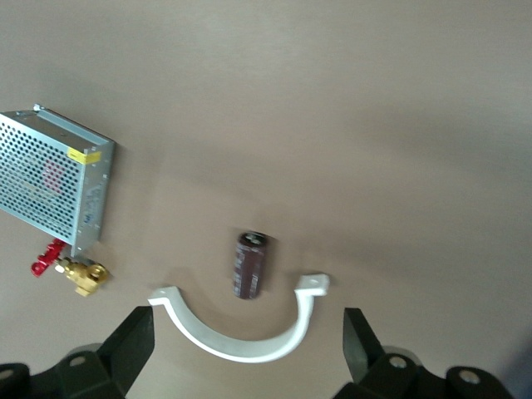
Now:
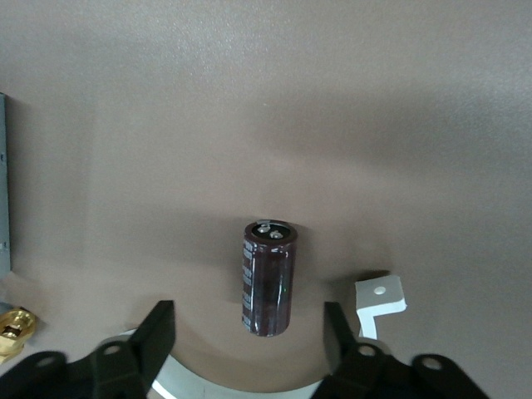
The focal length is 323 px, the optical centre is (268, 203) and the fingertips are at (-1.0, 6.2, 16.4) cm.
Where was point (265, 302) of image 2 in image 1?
[246, 280]
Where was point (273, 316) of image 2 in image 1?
[249, 288]
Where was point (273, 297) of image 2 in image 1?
[250, 277]
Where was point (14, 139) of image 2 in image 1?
[115, 165]
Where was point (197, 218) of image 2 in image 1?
[213, 224]
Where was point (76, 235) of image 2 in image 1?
[140, 225]
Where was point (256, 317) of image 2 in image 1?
[240, 288]
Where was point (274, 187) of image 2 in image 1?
[260, 214]
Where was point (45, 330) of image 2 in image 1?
[112, 280]
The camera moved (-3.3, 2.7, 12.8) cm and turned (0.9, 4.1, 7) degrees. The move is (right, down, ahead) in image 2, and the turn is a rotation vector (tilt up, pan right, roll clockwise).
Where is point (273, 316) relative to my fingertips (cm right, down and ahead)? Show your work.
Same point in image 1: (249, 288)
Lens distortion: small
Corrected for the turn = (249, 288) rotated by (-0.9, -4.1, -7) degrees = (237, 297)
Parallax in x = 237 - 273 = -36 px
Pixels from centre = 237 - 268 = -31 px
Depth = (focal length * move right - pixels from centre * move ahead) / parallax = (323 * (-3.3) - (-31) * 12.8) / (-36) = (-1065.9 - (-396.8)) / (-36) = -669.1 / (-36) = 18.6 cm
Right of the camera = (x - centre x) * depth / focal length = (273 - 268) * 18.6 / 323 = 0.3 cm
Down from the camera = (y - centre y) * depth / focal length = (316 - 203) * 18.6 / 323 = 6.5 cm
From the fingertips = (right, down, depth) - fingertips = (0.3, 6.5, 18.6) - (-1.0, 6.2, 16.4) = (1.3, 0.3, 2.2) cm
Would closing now pinch that exact spot? no
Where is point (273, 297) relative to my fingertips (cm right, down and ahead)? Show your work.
Same point in image 1: (250, 277)
Lens distortion: small
Corrected for the turn = (250, 277) rotated by (-0.9, -4.1, -7) degrees = (236, 286)
Parallax in x = 236 - 273 = -37 px
Pixels from centre = 236 - 268 = -32 px
Depth = (focal length * move right - pixels from centre * move ahead) / parallax = (323 * (-3.3) - (-32) * 12.8) / (-37) = (-1065.9 - (-409.6)) / (-37) = -656.3 / (-37) = 17.7 cm
Right of the camera = (x - centre x) * depth / focal length = (273 - 268) * 17.7 / 323 = 0.3 cm
Down from the camera = (y - centre y) * depth / focal length = (297 - 203) * 17.7 / 323 = 5.2 cm
From the fingertips = (right, down, depth) - fingertips = (0.3, 5.2, 17.7) - (-1.0, 6.2, 16.4) = (1.3, -1.0, 1.3) cm
Would closing now pinch that exact spot? maybe
